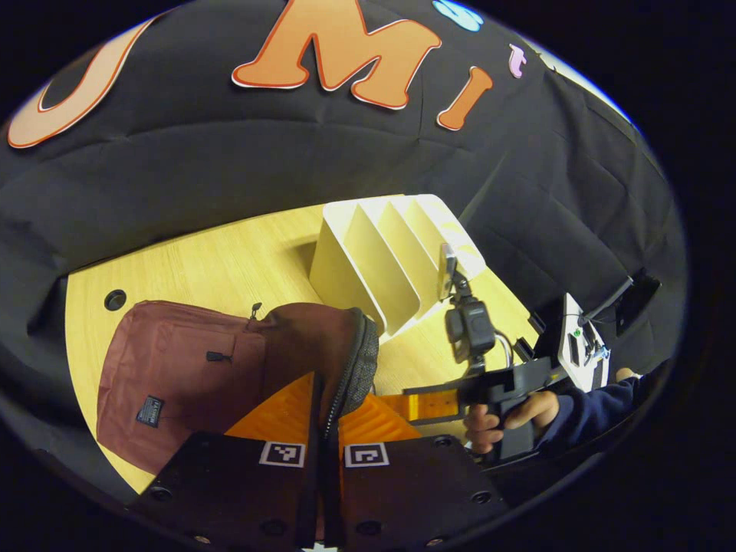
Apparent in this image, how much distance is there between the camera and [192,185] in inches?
13.17

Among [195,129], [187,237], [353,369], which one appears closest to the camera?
[353,369]

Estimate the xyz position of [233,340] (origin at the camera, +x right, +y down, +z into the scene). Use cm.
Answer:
(-18.7, 10.5, 29.7)

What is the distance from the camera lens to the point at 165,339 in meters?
0.24

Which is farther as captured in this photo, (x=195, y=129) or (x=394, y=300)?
(x=394, y=300)

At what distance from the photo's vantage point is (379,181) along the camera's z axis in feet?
2.24

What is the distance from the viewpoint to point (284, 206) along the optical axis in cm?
58.1

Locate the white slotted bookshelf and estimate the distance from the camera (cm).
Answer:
[389,261], 43.7 cm

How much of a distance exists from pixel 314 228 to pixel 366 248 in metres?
0.22

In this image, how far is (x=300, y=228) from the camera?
610mm

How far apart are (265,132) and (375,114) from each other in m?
0.25

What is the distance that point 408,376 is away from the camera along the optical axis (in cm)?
44.0

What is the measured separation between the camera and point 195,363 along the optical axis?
9.96 inches

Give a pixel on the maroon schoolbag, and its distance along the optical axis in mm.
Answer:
(174,376), 225 mm

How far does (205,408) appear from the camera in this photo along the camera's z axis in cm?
22.0

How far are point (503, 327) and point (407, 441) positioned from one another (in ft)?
2.23

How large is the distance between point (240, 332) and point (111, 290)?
13.64 inches

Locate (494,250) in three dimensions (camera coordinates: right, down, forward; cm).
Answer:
(67.0, -15.2, 116.6)

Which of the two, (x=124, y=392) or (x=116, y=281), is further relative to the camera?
(x=116, y=281)

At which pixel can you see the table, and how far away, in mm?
(197, 268), 422 mm
